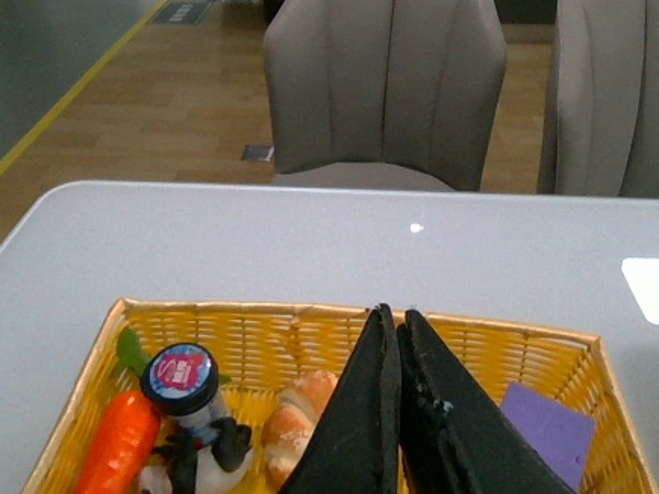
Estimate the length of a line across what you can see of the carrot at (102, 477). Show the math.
Actual span ≈ 2.9 cm
Edge pixels: (83, 469), (126, 487)
Span in the image = √((126 - 83)² + (487 - 469)²) = 47 px
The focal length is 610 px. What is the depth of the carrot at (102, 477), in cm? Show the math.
Depth = focal length × actual span / span in the image = 610 × 2.9 / 47 = 37.6 cm
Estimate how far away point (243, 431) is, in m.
0.428
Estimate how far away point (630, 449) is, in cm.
38.2
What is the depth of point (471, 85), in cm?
99.0
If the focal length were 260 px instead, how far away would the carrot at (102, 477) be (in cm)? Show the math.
Depth = focal length × actual span / span in the image = 260 × 2.9 / 47 = 16.0 cm
